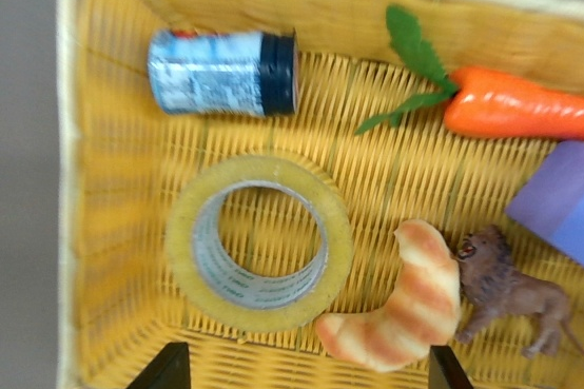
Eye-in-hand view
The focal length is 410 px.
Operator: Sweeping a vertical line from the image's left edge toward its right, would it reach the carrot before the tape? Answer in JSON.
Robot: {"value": "no"}
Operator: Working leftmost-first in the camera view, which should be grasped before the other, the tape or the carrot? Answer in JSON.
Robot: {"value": "the tape"}
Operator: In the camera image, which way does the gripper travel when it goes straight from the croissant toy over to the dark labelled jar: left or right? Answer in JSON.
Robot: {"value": "left"}
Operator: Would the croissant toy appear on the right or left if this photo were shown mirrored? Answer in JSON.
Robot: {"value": "left"}
